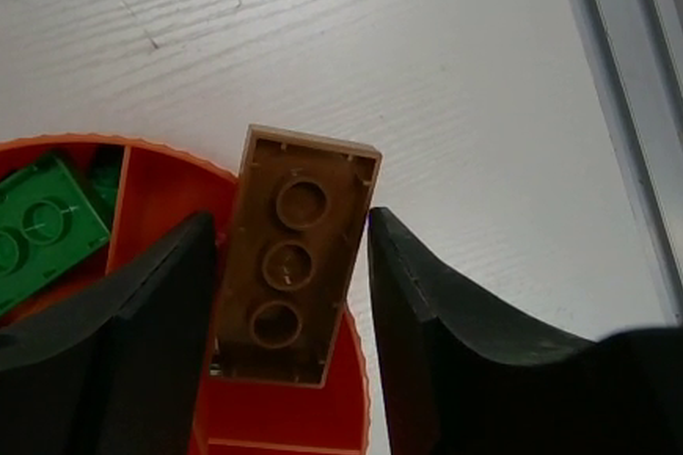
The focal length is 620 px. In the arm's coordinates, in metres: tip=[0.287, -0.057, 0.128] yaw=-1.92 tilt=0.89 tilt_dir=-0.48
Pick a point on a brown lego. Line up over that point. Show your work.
Brown lego: at (303, 196)
Where the gripper would land: (290, 222)
Gap right in the image ≈ 0.003 m
Gap up in the image ≈ 0.006 m
Image right, in the arm's axes = (cos(yaw), sin(yaw)) = (cos(-1.92), sin(-1.92)) = (-0.342, -0.940)
Image up, in the arm's axes = (-sin(yaw), cos(yaw)) = (0.940, -0.342)
Move = gap right · image right + gap up · image up = 0.003 · (-0.342, -0.940) + 0.006 · (0.940, -0.342) = (0.005, -0.005) m
New position = tip + move = (0.287, -0.057) + (0.005, -0.005) = (0.292, -0.062) m
Distance to move = √(0.005² + (-0.005)²) = 0.007 m
Lined up before the move (within 0.02 m)? 0.007 < 0.02, so yes
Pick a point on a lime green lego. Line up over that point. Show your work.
Lime green lego: at (43, 220)
Where the gripper would land: (290, 222)
Gap right in the image ≈ -0.067 m
Gap up in the image ≈ -0.002 m
Image right, in the arm's axes = (cos(yaw), sin(yaw)) = (cos(-1.92), sin(-1.92)) = (-0.342, -0.940)
Image up, in the arm's axes = (-sin(yaw), cos(yaw)) = (0.940, -0.342)
Move = gap right · image right + gap up · image up = -0.067 · (-0.342, -0.940) + (-0.002) · (0.940, -0.342) = (0.021, 0.064) m
New position = tip + move = (0.287, -0.057) + (0.021, 0.064) = (0.308, 0.007) m
Distance to move = √(0.021² + 0.064²) = 0.067 m
Lined up before the move (within 0.02 m)? 0.067 ≥ 0.02, so no
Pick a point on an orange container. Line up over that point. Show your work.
Orange container: at (283, 435)
Where the gripper would land: (290, 222)
Gap right in the image ≈ 0.000 m
Gap up in the image ≈ -0.062 m
Image right, in the arm's axes = (cos(yaw), sin(yaw)) = (cos(-1.92), sin(-1.92)) = (-0.342, -0.940)
Image up, in the arm's axes = (-sin(yaw), cos(yaw)) = (0.940, -0.342)
Move = gap right · image right + gap up · image up = 0.000 · (-0.342, -0.940) + (-0.062) · (0.940, -0.342) = (-0.058, 0.021) m
New position = tip + move = (0.287, -0.057) + (-0.058, 0.021) = (0.229, -0.036) m
Distance to move = √((-0.058)² + 0.021²) = 0.062 m
Lined up before the move (within 0.02 m)? 0.062 ≥ 0.02, so no
